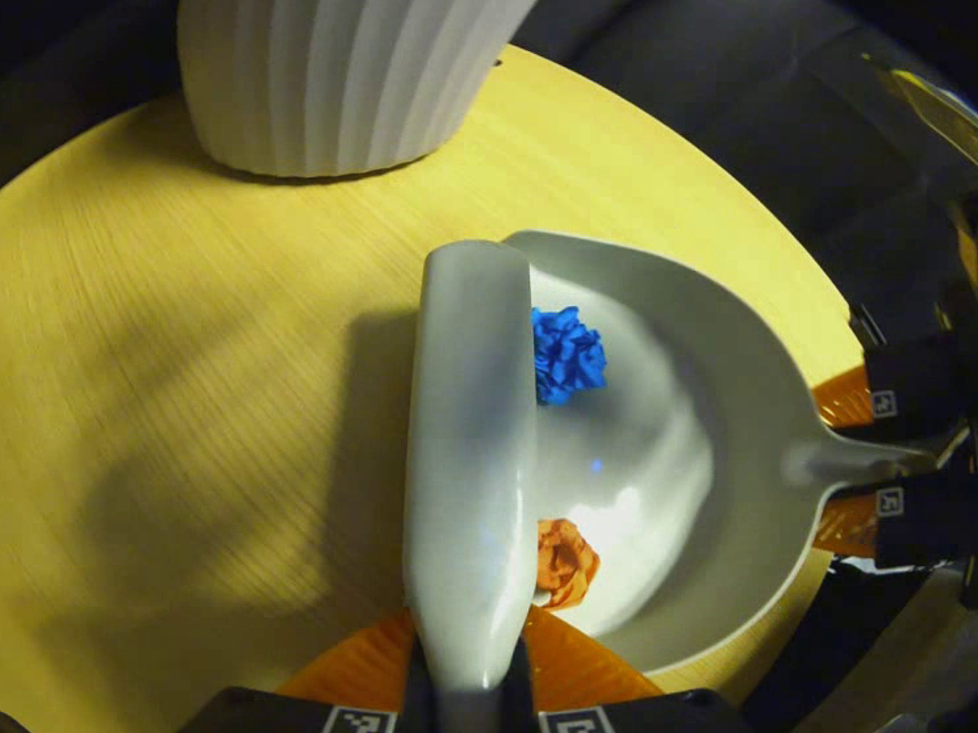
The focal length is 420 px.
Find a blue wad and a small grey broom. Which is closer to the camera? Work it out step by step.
Blue wad: at (568, 355), depth ≈ 16.5 cm
Small grey broom: at (469, 434), depth ≈ 11.0 cm
Depths: 11.0 < 16.5
Closer: small grey broom
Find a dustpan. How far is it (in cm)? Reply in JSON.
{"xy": [675, 459], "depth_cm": 19.0}
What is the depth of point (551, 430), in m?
0.183
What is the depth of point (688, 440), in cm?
19.3
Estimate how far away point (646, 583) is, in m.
0.175
